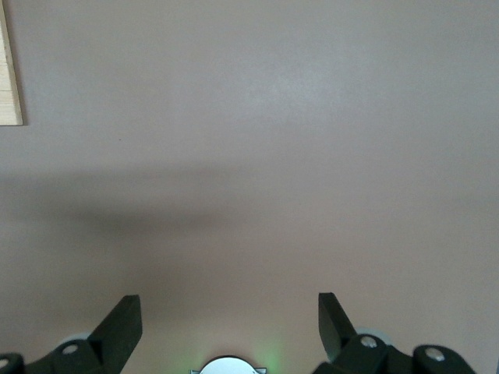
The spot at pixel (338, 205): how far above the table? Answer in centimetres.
Approx. 0.0 cm
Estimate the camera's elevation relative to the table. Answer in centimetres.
Approx. 61.7 cm
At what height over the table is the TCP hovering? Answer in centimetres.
Approx. 46.9 cm
